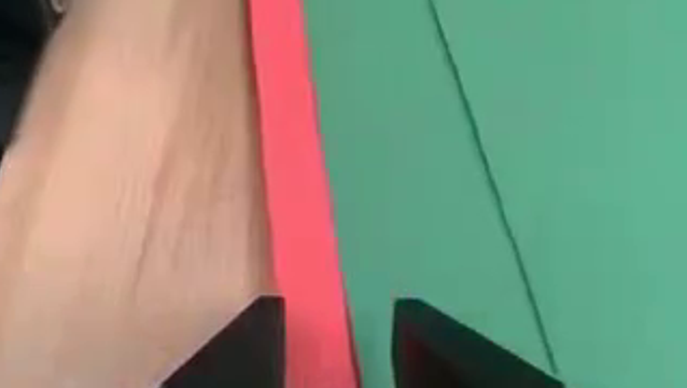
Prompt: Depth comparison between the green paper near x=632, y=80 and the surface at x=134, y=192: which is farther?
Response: The green paper near x=632, y=80.

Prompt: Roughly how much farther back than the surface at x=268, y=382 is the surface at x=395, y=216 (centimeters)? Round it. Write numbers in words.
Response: Five centimetres.

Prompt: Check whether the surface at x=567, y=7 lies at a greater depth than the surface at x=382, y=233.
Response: Yep.

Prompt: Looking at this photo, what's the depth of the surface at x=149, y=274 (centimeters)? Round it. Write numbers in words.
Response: Twelve centimetres.

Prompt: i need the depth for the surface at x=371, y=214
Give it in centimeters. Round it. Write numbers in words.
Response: Thirteen centimetres.

